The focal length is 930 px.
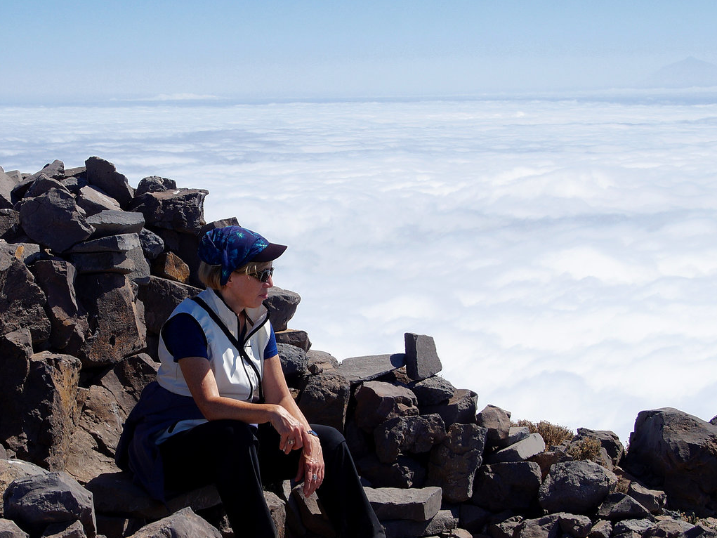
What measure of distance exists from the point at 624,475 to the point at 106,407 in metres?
4.31

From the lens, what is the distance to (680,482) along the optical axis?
802cm

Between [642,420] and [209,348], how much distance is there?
489 cm

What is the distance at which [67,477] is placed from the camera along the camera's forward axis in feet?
16.0

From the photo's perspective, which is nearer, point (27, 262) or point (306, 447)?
point (306, 447)

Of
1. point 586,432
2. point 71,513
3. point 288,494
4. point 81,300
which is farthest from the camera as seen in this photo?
point 586,432

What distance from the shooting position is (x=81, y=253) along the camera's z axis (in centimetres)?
734

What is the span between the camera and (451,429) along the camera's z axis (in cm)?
759

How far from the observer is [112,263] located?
741 centimetres

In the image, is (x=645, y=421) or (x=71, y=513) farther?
(x=645, y=421)

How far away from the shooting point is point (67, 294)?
23.3 ft

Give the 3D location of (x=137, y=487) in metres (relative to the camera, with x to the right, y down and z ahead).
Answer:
(-1.27, 1.26, 5.24)

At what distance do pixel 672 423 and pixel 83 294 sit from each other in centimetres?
498

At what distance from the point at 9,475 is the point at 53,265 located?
2.21m

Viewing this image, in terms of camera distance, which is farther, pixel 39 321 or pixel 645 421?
pixel 645 421

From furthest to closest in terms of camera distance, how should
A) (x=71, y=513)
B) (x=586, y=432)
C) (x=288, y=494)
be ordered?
(x=586, y=432), (x=288, y=494), (x=71, y=513)

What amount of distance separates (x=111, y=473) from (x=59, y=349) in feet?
6.70

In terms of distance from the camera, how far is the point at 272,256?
200 inches

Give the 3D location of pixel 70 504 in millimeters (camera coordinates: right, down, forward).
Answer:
(-1494, 1227, 4692)

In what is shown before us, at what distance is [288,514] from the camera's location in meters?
6.29

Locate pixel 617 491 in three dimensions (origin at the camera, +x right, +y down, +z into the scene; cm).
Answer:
(195, 170, 748)

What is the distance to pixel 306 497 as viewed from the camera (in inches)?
246

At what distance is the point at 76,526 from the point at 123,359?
10.1 feet
